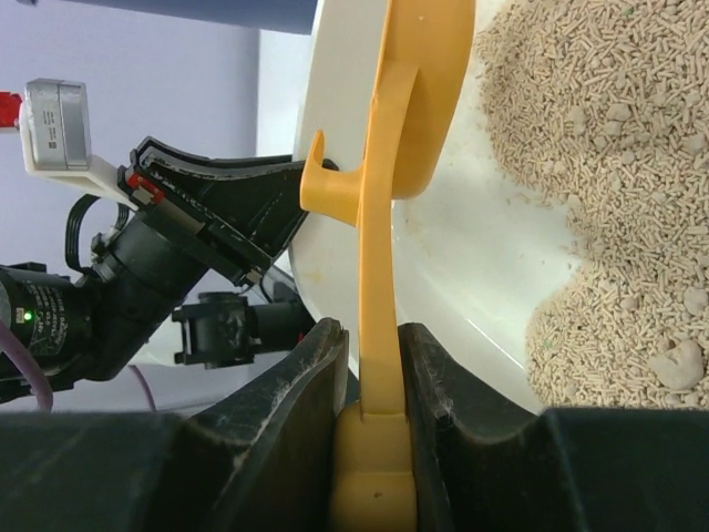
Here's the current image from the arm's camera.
how far is it pixel (268, 92) to the granules at pixel (690, 133)
Use a full sentence.
Measured point to point, pixel (268, 92) and the granules at pixel (690, 133) are 64.8 centimeters apart.
How far is the clumps at pixel (679, 362) from where the picture was taken? Use a full sentence.
From where the picture was taken, the clumps at pixel (679, 362) are about 19.7 centimeters away.
What depth does the camera see the yellow scoop at pixel (418, 100) at? Use a full sentence.
The distance between the camera and the yellow scoop at pixel (418, 100) comes out to 16.0 centimeters.
Next: pixel (595, 80) or the granules at pixel (690, 133), which is closer to the camera? Use a full sentence.
Of pixel (595, 80) and the granules at pixel (690, 133), the lower depth value goes to the granules at pixel (690, 133).
Checking: how far is pixel (268, 92) from my camera right now? Tell me briefly.
Pixel (268, 92) appears at a camera distance of 73.9 centimeters.
I'd like the distance from the camera to pixel (322, 60). Use a full sentence.
From where the picture was taken, pixel (322, 60) is about 29.2 centimeters away.
Which lies at the greater depth: pixel (20, 26) or pixel (116, 408)? Use a full sentence.
Looking at pixel (20, 26) and pixel (116, 408), the one further back is pixel (116, 408).
